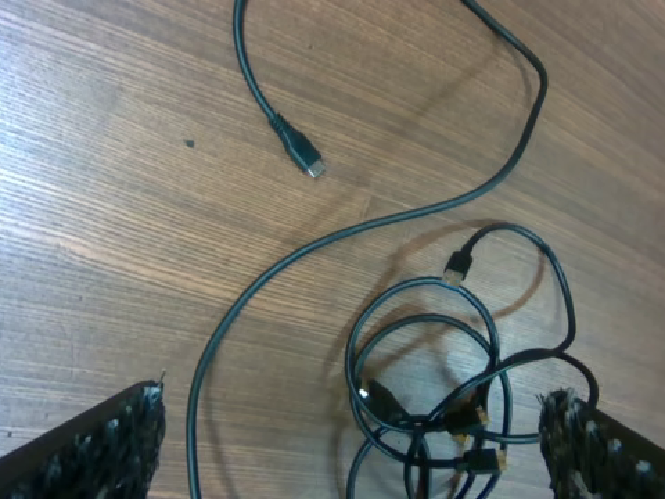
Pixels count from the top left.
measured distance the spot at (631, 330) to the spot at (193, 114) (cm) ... 42.4
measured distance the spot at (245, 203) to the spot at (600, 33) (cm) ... 34.2
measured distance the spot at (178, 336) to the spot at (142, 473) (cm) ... 19.6
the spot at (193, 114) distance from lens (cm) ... 27.2
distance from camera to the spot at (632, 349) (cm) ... 41.3
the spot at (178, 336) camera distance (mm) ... 276
